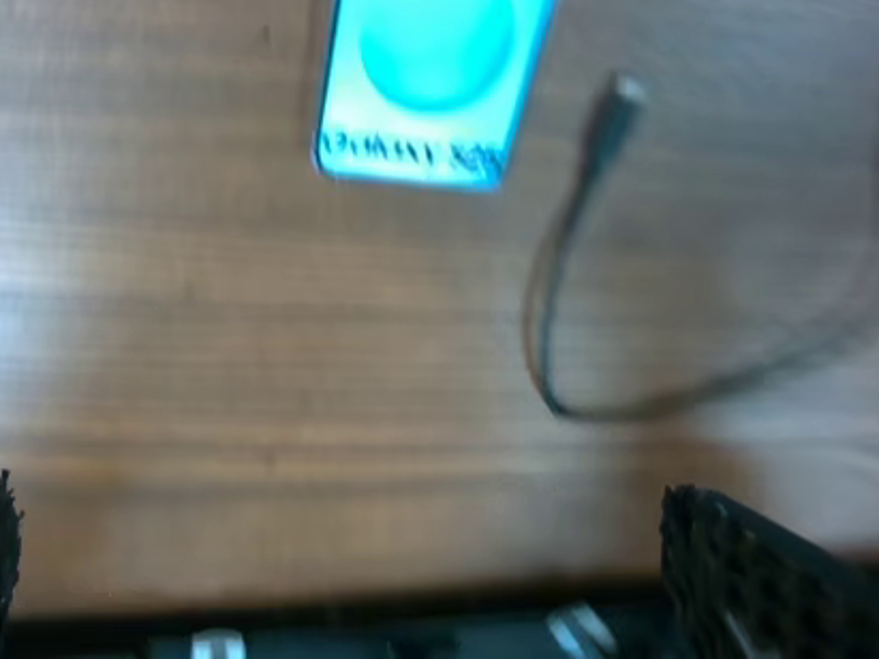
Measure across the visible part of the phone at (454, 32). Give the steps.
Actual size ≈ 6.9 cm
Endpoints: (335, 16), (542, 44)
Size in pixels = √((542 − 335)² + (44 − 16)²) = 209 px
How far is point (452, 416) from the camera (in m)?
0.319
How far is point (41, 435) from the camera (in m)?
0.294
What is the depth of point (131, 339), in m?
0.274
